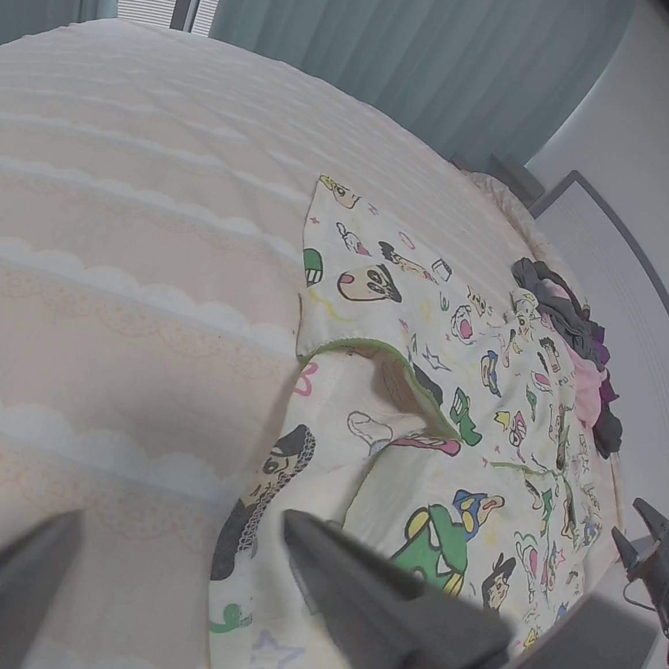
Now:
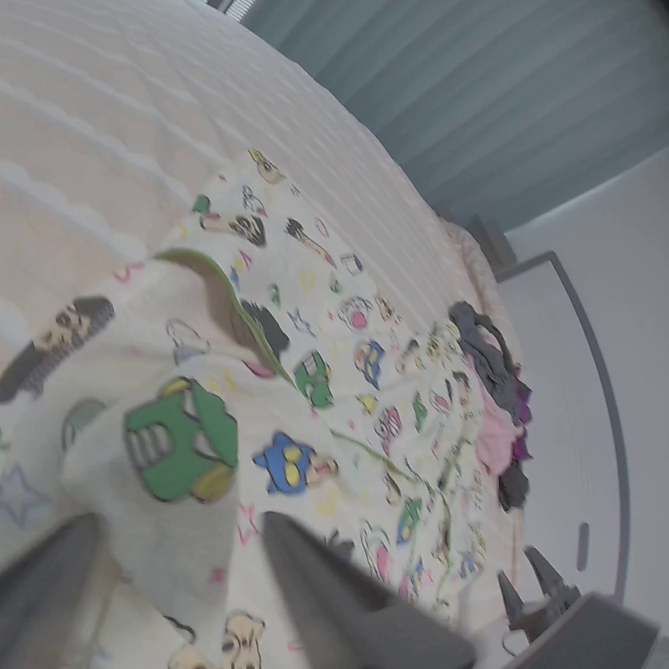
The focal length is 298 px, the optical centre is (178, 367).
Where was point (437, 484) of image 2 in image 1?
[557, 466]
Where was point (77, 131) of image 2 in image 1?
[157, 206]
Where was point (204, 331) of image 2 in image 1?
[374, 411]
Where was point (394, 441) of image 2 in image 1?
[523, 443]
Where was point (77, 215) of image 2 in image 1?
[211, 316]
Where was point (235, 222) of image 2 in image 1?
[369, 280]
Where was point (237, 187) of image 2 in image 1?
[331, 227]
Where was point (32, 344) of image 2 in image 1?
[240, 502]
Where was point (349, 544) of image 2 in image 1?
[511, 560]
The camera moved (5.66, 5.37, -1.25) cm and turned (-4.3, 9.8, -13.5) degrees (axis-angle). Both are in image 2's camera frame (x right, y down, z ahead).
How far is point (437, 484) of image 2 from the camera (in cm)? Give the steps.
Same point in image 1: (557, 466)
Lens distortion: too large to triangulate
Depth by eye: about 25.7 cm
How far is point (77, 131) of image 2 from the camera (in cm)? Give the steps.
Same point in image 1: (157, 206)
Lens distortion: too large to triangulate
Depth by eye: about 17.3 cm
